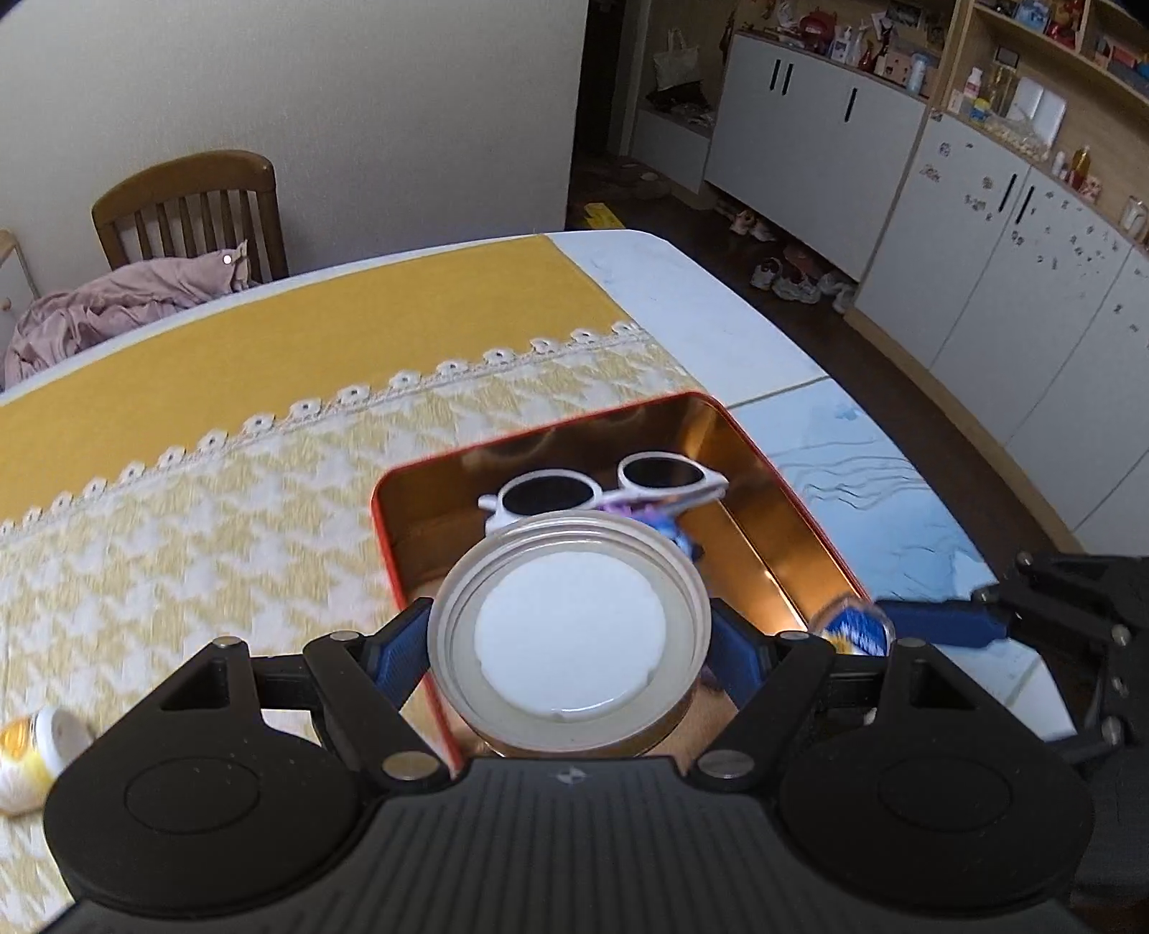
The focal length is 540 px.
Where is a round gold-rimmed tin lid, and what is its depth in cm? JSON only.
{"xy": [644, 718], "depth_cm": 11.7}
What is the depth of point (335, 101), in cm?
78.4
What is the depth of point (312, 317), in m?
0.390
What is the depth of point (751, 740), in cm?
6.3
